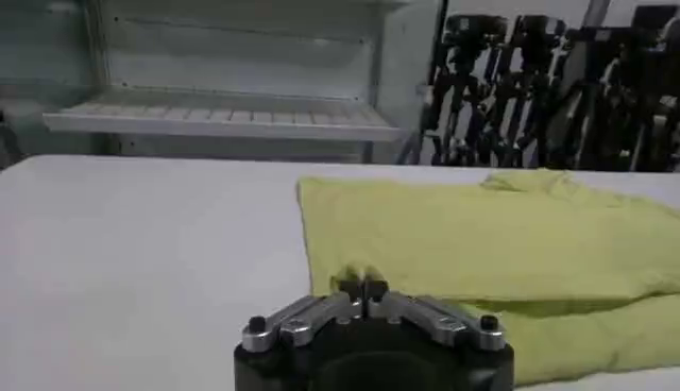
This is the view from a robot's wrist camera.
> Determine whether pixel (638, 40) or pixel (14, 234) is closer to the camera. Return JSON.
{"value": "pixel (14, 234)"}
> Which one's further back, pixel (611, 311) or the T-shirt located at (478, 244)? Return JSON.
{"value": "T-shirt located at (478, 244)"}
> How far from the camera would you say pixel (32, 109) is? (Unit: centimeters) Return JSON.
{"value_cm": 81.2}
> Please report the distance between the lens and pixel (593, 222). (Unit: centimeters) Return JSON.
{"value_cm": 43.8}
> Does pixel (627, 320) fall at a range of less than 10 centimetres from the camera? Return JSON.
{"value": false}
